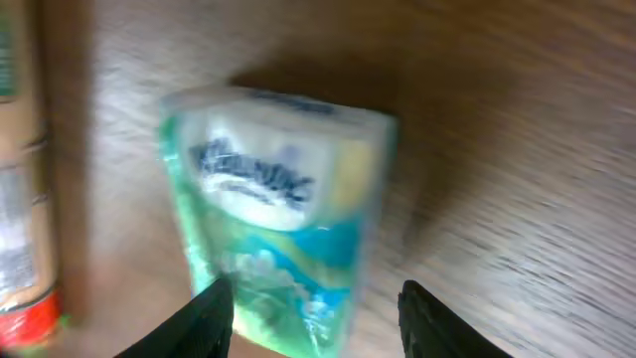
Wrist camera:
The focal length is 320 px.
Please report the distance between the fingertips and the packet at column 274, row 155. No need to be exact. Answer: roughly 5 cm
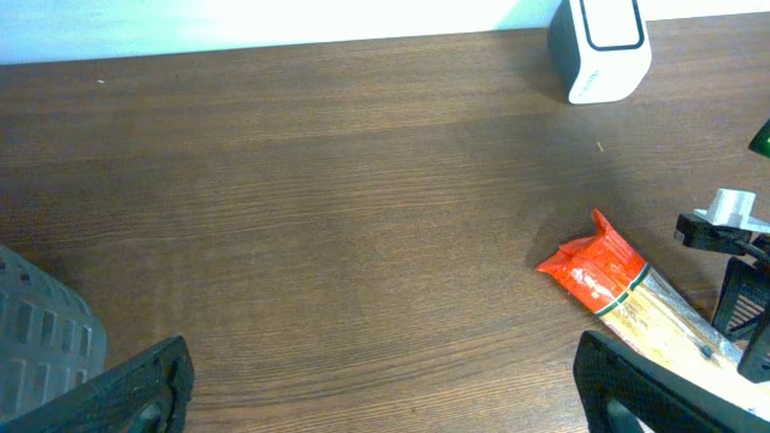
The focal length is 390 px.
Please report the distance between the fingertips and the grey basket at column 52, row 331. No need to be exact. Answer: roughly 28 cm
